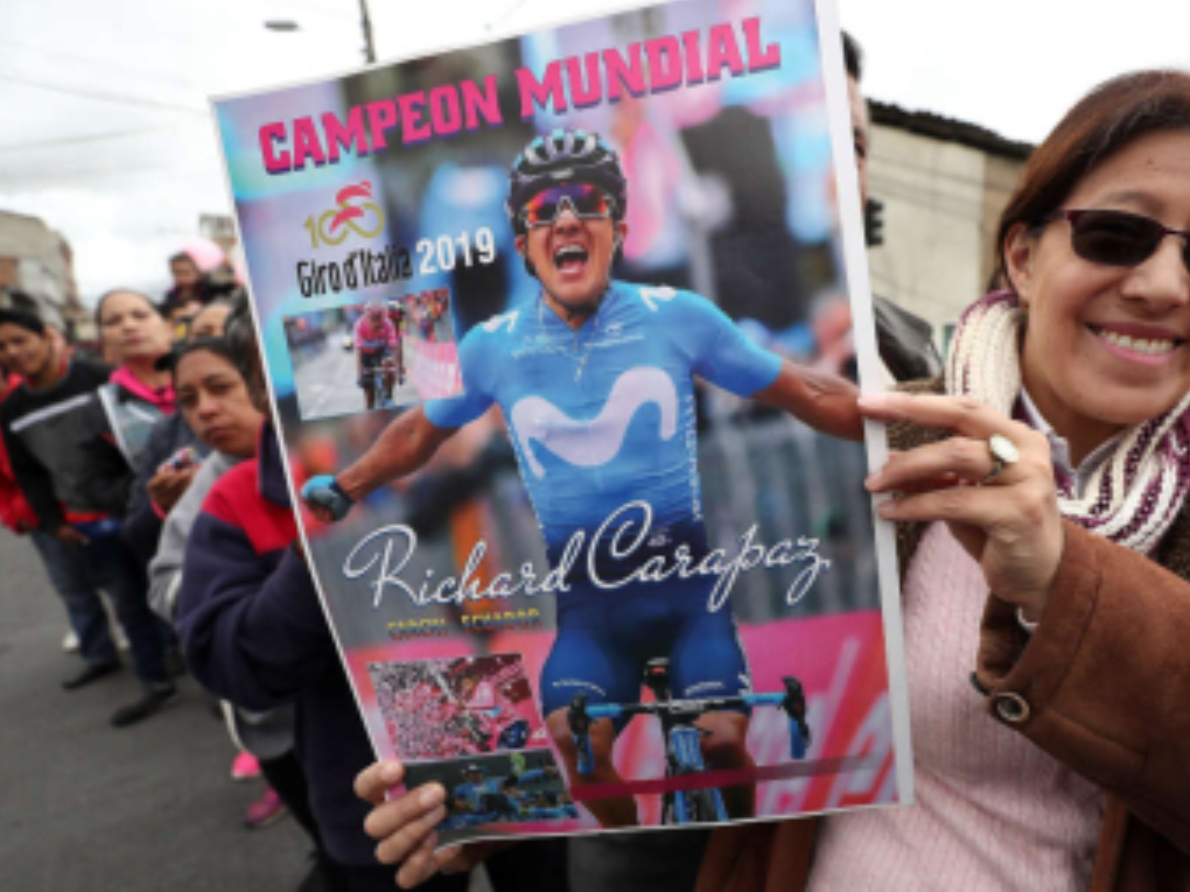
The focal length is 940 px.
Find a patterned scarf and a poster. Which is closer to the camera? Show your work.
Patterned scarf: at (1135, 449), depth ≈ 66.4 cm
Poster: at (586, 411), depth ≈ 53.7 cm
Compare the depths: 53.7 < 66.4
Closer to the camera: poster
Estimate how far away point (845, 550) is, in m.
0.543
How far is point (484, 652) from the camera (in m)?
0.590
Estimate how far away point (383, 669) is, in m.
0.605
